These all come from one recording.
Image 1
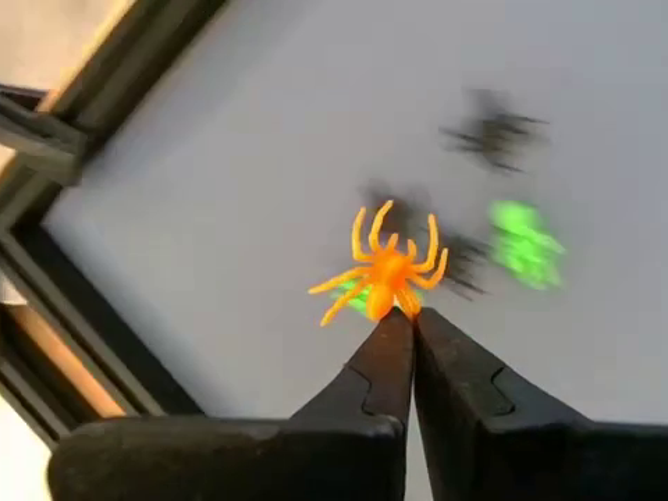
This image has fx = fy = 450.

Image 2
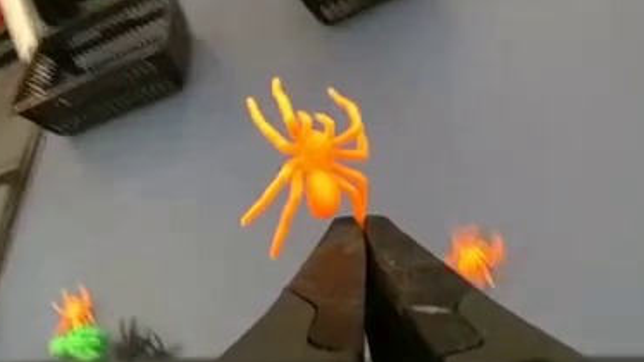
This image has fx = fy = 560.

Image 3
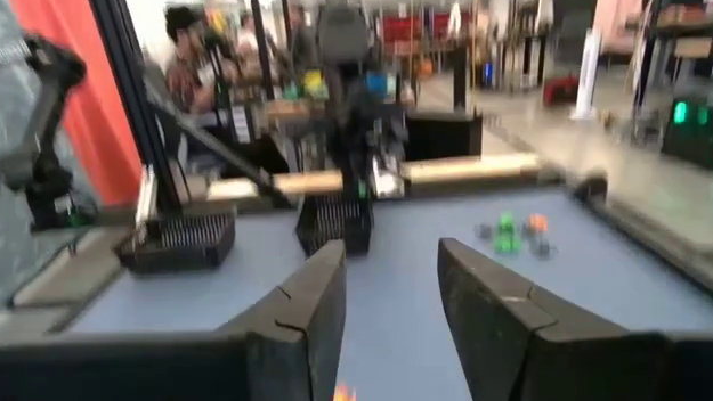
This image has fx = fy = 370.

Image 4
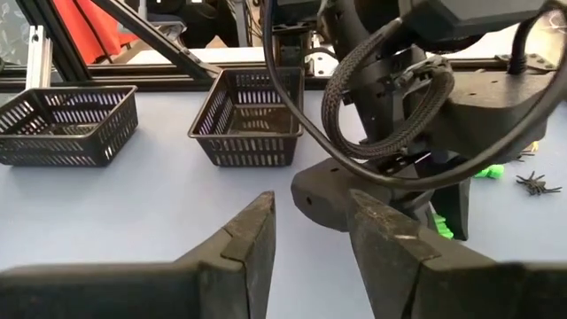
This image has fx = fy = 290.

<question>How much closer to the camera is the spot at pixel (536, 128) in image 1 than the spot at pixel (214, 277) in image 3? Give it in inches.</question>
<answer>13.4 inches</answer>
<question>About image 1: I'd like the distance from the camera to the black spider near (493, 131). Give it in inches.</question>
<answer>6.9 inches</answer>
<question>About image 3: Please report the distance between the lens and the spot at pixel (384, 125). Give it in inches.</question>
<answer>20.6 inches</answer>
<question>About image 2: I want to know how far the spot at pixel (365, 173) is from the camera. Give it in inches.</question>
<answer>13.2 inches</answer>
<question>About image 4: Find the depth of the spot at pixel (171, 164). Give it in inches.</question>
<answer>12.9 inches</answer>
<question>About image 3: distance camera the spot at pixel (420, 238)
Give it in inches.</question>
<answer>21.9 inches</answer>
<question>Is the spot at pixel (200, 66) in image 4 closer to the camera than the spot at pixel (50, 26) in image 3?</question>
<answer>yes</answer>
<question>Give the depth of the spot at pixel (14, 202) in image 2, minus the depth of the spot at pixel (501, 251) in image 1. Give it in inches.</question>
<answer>11.1 inches</answer>
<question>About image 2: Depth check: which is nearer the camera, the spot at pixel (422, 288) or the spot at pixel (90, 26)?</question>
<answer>the spot at pixel (422, 288)</answer>
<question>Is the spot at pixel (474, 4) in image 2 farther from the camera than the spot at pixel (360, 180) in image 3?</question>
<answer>no</answer>
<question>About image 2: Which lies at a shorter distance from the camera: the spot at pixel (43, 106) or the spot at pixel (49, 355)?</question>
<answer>the spot at pixel (49, 355)</answer>
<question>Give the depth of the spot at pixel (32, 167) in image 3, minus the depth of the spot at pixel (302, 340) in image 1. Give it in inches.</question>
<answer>17.4 inches</answer>
